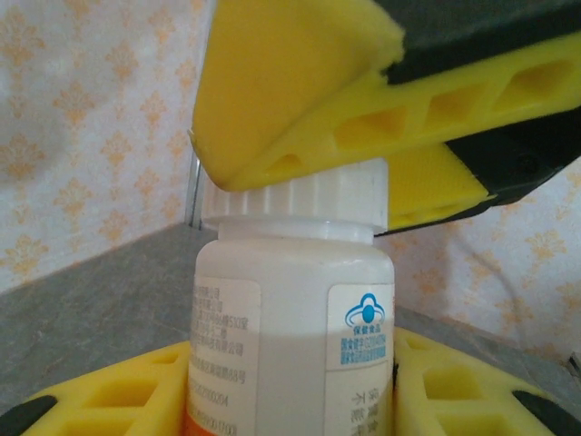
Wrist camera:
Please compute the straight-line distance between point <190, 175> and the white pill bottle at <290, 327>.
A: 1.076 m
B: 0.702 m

B: 0.702 m

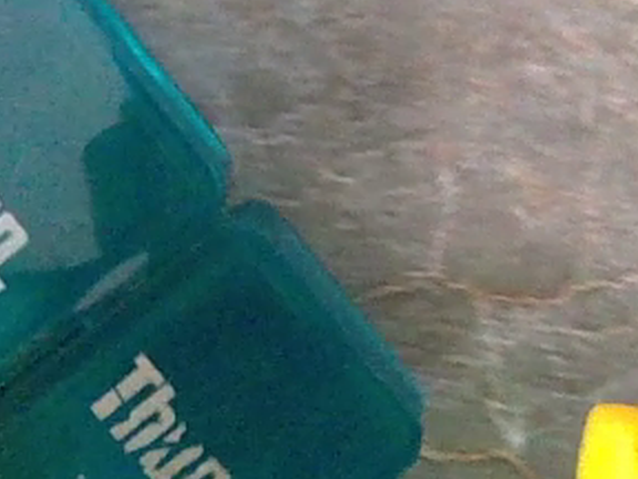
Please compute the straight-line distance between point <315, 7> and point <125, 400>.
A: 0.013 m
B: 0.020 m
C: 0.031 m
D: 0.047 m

D: 0.047 m

